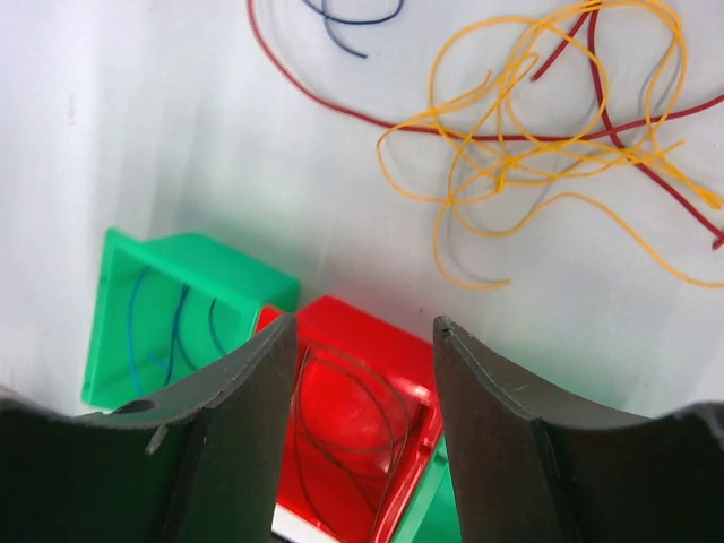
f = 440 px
[INFO] range to the green bin near (182, 299) from gripper tips: 26.7cm
